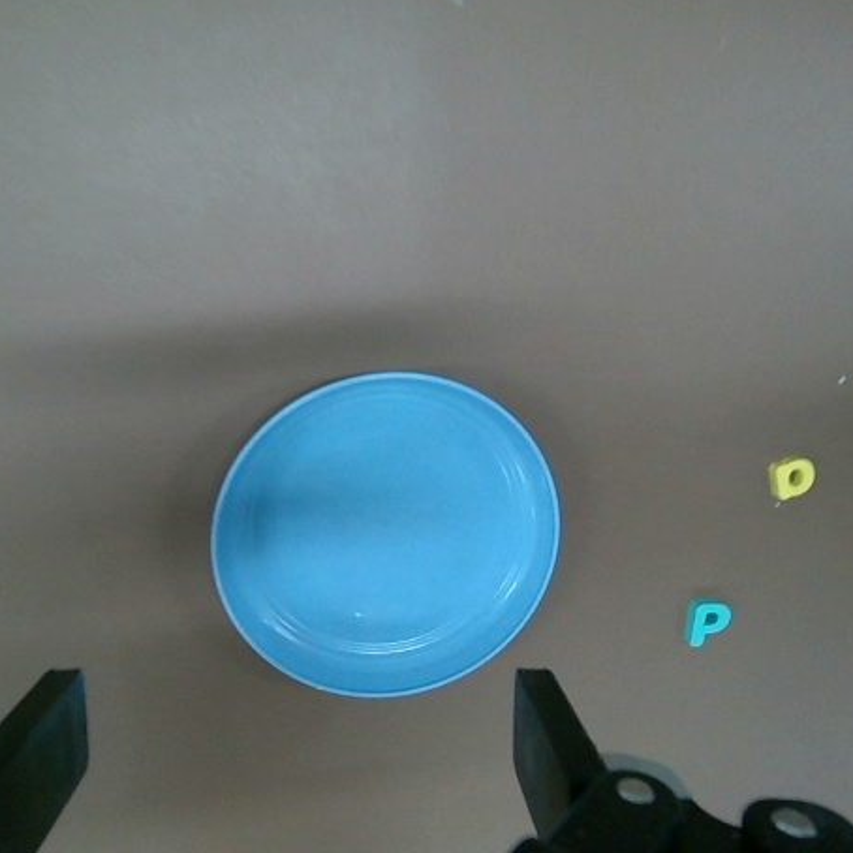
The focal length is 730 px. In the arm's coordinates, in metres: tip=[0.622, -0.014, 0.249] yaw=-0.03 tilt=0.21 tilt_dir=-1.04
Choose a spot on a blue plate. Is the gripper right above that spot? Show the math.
Blue plate: at (386, 523)
Spot straight below the gripper: (279, 417)
Offset right in the image ≈ 0.059 m
Offset up in the image ≈ -0.071 m
Image right, in the arm's axes = (cos(yaw), sin(yaw)) = (cos(-0.03), sin(-0.03)) = (1.000, -0.030)
Image up, in the arm's axes = (-sin(yaw), cos(yaw)) = (0.030, 1.000)
Move = offset right × image right + offset up × image up = 0.059 × (1.000, -0.030) + (-0.071) × (0.030, 1.000) = (0.057, -0.073) m
New position = tip + move = (0.622, -0.014) + (0.057, -0.073) = (0.679, -0.087) m
Length of the move = √(0.057² + (-0.073)²) = 0.093 m
Lined up (within 0.02 m)? 0.093 ≥ 0.02, so no
